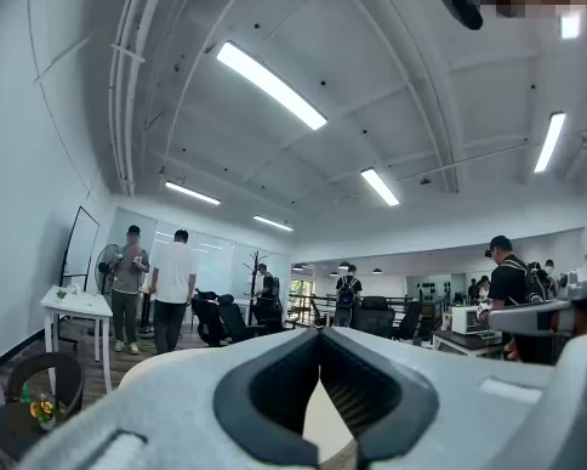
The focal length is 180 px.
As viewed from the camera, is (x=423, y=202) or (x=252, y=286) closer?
(x=252, y=286)

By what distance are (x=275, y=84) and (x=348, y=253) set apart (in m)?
4.393

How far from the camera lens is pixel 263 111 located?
104.66 inches

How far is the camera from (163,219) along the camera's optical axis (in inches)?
166.92

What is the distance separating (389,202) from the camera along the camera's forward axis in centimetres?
299.2

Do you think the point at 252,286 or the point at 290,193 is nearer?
the point at 252,286

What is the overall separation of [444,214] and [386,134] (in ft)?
7.543

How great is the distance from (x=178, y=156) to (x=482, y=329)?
580.4cm

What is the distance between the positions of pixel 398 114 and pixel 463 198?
251.9 cm

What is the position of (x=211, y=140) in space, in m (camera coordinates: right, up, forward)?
(-1.667, 1.879, 3.370)

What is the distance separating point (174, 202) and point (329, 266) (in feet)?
17.692

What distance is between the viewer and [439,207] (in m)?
3.365

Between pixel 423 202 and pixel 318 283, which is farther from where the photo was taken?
pixel 318 283

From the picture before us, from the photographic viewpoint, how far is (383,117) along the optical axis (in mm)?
2287

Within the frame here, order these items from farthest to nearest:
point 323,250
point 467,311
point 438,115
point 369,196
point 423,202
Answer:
1. point 323,250
2. point 369,196
3. point 423,202
4. point 438,115
5. point 467,311

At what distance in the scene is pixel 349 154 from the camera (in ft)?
10.835

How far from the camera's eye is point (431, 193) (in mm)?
3581

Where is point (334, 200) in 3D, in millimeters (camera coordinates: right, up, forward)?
(1154, 989, 5124)

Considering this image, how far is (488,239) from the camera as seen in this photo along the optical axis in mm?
2426

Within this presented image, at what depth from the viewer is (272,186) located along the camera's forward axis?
486.2 centimetres

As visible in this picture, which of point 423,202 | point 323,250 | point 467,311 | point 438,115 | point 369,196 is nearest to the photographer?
point 467,311

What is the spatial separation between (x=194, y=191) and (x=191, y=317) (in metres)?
3.069

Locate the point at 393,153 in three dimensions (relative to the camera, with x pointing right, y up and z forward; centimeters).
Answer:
(182.0, 154.7, 294.2)
